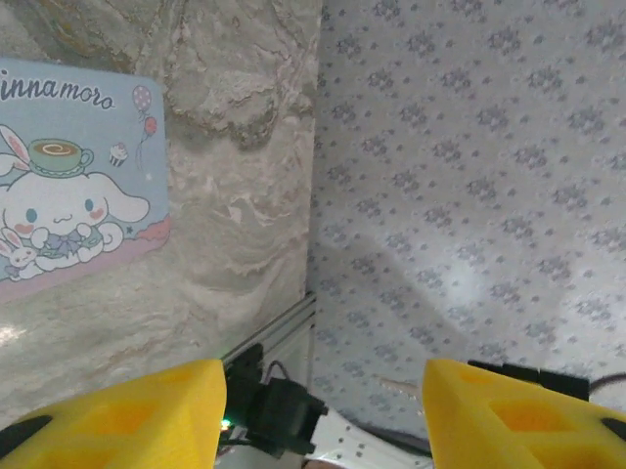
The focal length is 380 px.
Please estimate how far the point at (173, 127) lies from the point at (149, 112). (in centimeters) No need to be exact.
Somewhere around 13 centimeters.

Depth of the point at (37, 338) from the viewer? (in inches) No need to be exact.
About 12 inches.

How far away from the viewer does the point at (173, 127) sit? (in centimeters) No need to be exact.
About 40 centimeters.

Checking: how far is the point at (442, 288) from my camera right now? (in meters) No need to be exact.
About 0.70 meters.

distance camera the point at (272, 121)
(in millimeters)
Its depth is about 565 millimeters.

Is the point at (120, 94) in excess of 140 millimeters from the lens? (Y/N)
Y

